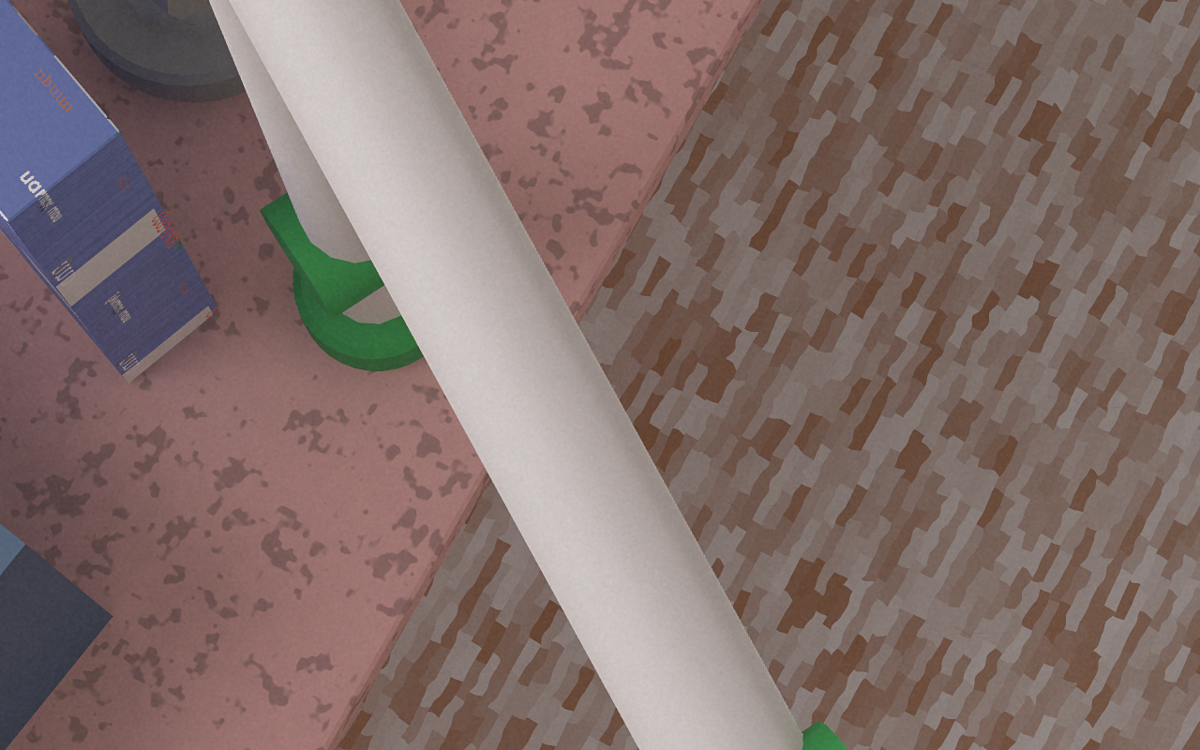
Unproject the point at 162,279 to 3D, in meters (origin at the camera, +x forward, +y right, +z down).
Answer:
(1.382, -0.185, -0.040)

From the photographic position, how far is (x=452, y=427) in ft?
4.83

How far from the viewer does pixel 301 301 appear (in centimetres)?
145.1

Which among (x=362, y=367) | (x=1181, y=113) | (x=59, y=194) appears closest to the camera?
(x=59, y=194)

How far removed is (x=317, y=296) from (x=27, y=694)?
0.22 metres

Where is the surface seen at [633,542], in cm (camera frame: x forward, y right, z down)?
(90.0, 0.9, 4.6)

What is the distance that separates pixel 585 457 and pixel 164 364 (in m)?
0.61

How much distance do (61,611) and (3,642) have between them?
0.180ft

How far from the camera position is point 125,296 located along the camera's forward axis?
136.3 cm

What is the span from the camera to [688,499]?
2149mm

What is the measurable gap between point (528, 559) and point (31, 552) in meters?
0.90

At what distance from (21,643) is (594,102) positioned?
0.37m

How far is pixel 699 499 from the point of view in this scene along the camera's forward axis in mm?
2149

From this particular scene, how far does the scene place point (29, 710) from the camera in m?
1.44

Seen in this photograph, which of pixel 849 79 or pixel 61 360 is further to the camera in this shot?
pixel 849 79

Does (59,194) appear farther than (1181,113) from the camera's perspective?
No

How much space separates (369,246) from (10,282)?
607 mm

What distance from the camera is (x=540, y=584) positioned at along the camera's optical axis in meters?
2.14

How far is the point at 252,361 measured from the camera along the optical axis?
1.48m

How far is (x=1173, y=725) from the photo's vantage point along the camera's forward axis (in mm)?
2118

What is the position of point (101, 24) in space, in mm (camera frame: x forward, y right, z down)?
(1475, -225, -158)

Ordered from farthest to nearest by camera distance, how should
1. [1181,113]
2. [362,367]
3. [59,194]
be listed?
[1181,113], [362,367], [59,194]
